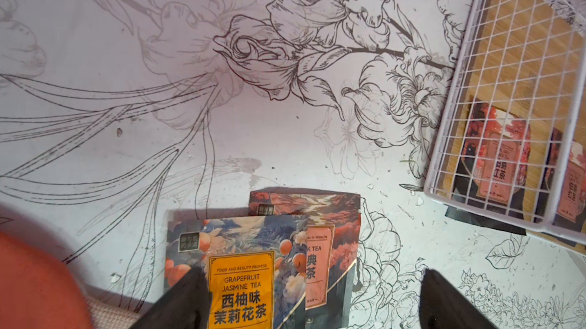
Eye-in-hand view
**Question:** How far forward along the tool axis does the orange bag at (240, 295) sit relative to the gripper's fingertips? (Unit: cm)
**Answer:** 2.9 cm more.

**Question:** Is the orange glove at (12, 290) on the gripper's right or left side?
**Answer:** The answer is left.

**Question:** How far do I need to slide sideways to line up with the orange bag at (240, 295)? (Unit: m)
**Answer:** Something like 0.041 m left.

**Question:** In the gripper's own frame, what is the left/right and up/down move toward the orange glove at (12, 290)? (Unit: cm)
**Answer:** Go 13.2 cm left and 2.1 cm down.

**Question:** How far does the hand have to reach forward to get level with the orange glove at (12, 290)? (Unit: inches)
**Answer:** 0.4 in along the approach axis.

